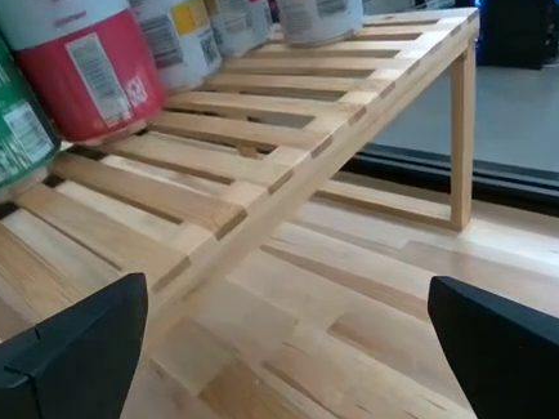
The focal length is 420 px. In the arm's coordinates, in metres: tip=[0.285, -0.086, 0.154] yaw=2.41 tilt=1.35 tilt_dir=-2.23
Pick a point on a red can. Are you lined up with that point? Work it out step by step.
Red can: at (68, 26)
Where the gripper would land if it went straight down: below the image
Offset right in the image ≈ -0.082 m
Offset up in the image ≈ 0.129 m
Image right, in the arm's axes = (cos(yaw), sin(yaw)) = (cos(2.41), sin(2.41)) = (-0.744, 0.668)
Image up, in the arm's axes = (-sin(yaw), cos(yaw)) = (-0.668, -0.744)
Move = offset right × image right + offset up × image up = -0.082 × (-0.744, 0.668) + 0.129 × (-0.668, -0.744) = (-0.025, -0.151) m
Target = tip + move = (0.285, -0.086) + (-0.025, -0.151) = (0.260, -0.237) m
Length of the move = √((-0.025)² + (-0.151)²) = 0.153 m
Lined up (within 0.02 m)? 0.153 ≥ 0.02, so no
